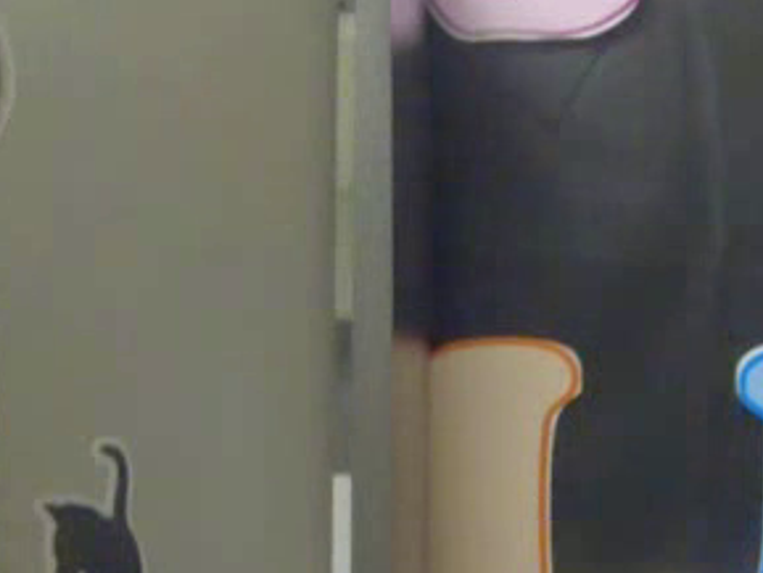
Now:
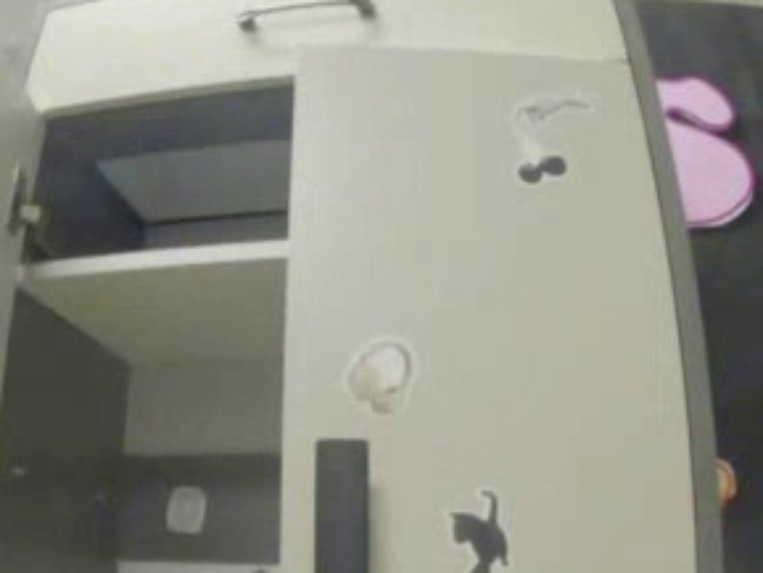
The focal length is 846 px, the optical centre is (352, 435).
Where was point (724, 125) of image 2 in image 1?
out of view
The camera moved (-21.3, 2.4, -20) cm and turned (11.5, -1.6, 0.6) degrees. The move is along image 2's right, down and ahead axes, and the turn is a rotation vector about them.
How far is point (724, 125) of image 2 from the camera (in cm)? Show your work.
In image 1: out of view, so can't triangulate
Depth by eye ≈ 92.9 cm
